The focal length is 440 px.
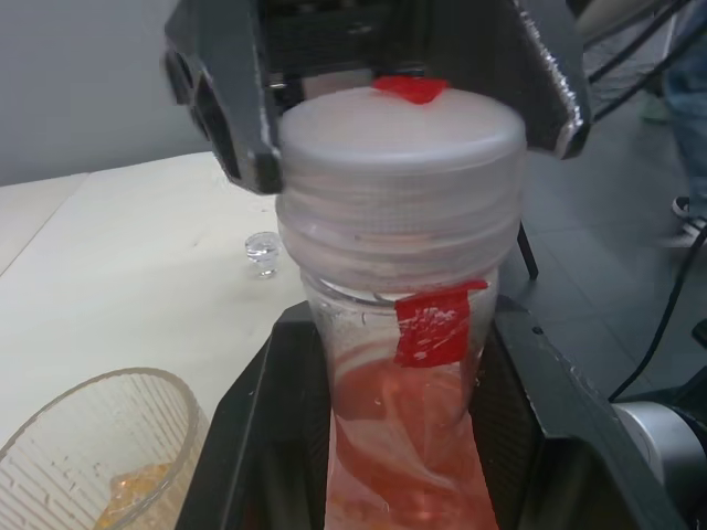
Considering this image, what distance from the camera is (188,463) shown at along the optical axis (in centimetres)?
13.9

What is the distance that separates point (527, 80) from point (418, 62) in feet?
0.183

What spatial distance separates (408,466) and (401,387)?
0.061 ft

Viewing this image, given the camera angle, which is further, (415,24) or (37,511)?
(37,511)

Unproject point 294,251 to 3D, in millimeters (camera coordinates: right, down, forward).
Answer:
(-8, -2, 61)

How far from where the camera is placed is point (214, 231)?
43.1 centimetres

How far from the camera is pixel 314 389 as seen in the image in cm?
6.5

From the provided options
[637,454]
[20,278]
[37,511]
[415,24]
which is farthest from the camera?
[20,278]

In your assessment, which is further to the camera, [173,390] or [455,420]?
[173,390]

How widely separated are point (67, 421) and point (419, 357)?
0.543 feet

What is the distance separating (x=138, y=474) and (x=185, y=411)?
0.131ft

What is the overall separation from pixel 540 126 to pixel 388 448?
0.056 metres

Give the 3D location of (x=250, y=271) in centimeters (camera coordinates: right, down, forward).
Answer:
(-8.9, 0.7, 37.2)

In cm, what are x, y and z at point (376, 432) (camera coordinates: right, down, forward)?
(0.4, 2.8, 7.2)

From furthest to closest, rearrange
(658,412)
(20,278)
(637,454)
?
(20,278), (658,412), (637,454)

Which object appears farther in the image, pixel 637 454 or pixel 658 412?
pixel 658 412

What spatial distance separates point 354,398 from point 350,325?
0.050ft

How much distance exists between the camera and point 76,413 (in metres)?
0.168

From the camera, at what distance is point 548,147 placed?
0.202ft

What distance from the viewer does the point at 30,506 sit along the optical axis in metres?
0.148

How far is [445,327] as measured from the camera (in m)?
0.060

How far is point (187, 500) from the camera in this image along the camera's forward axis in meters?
0.054

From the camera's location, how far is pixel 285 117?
0.062m
